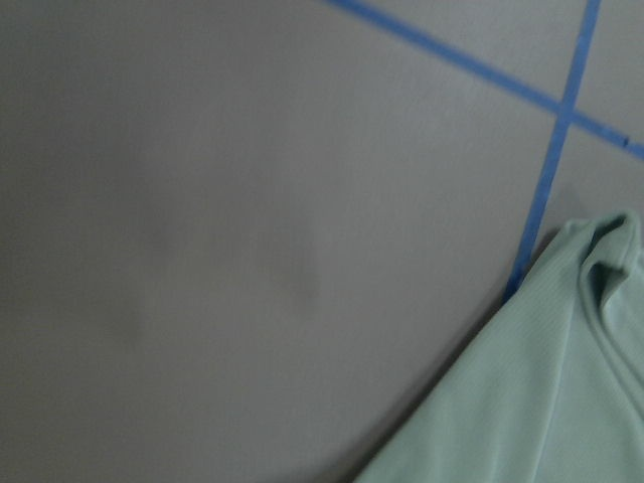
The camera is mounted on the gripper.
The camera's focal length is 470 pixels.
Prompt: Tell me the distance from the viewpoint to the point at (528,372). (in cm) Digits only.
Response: 27.2

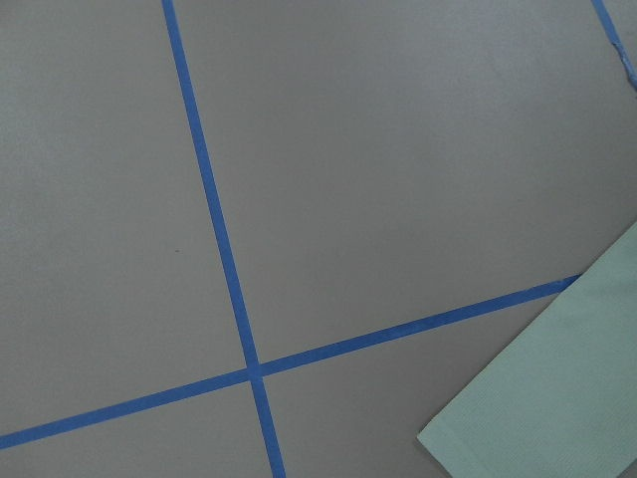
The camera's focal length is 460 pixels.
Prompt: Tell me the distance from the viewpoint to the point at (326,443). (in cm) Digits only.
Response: 36.1

